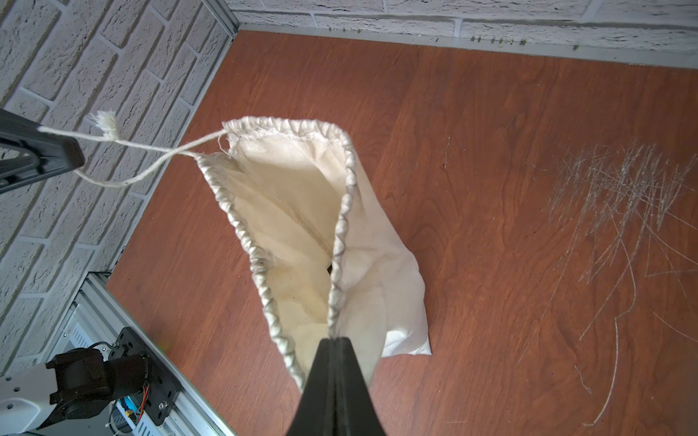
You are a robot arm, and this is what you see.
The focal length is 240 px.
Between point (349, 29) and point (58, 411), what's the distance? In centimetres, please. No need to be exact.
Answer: Around 79 cm
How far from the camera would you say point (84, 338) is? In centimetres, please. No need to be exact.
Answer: Around 56 cm
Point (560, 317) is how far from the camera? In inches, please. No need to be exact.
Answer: Around 12 in
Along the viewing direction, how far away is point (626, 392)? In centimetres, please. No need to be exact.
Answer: Around 27 cm
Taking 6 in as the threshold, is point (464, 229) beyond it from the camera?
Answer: Yes
